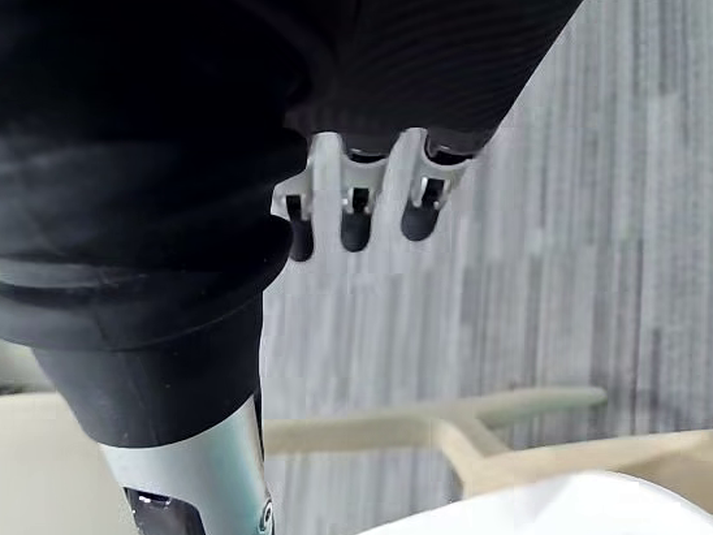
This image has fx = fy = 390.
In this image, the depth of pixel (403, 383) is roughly 96.9 cm.
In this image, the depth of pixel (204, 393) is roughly 6.9 cm.
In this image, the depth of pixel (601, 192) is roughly 68.4 cm.
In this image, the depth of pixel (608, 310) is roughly 64.1 cm.
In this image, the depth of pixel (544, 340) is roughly 71.4 cm.
